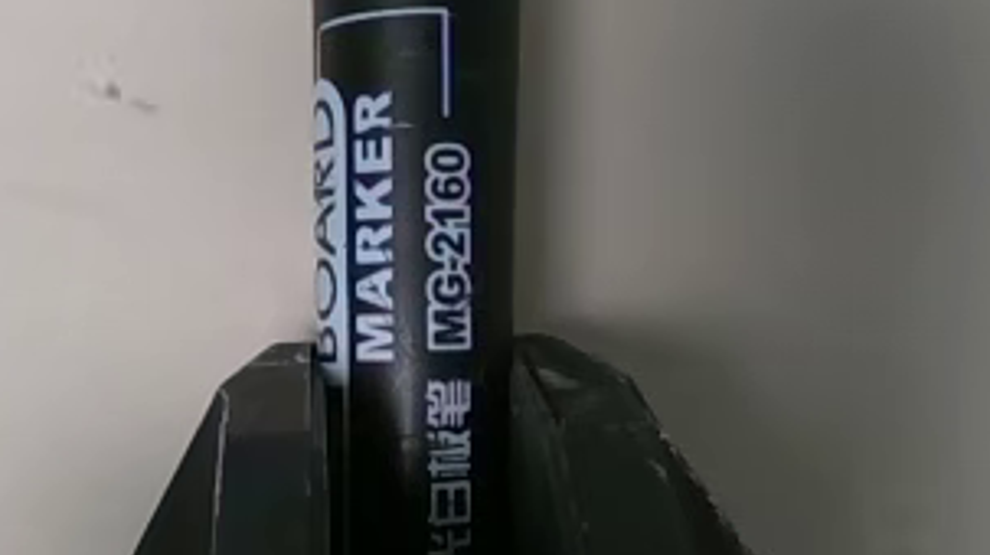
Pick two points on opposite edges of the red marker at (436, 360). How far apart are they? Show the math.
Physical span: about 1.8 cm
Edge pixels: (315, 360), (511, 360)
Span in pixels = 511 - 315 = 196 px
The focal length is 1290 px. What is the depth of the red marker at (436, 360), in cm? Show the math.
Depth = focal length * physical span / span in pixels = 1290 * 1.8 / 196 = 11.8 cm
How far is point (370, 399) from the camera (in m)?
0.116
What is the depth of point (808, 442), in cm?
13.0
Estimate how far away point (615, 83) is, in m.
0.129
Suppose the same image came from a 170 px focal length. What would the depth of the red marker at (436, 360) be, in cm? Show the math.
Depth = focal length * physical span / span in pixels = 170 * 1.8 / 196 = 1.6 cm
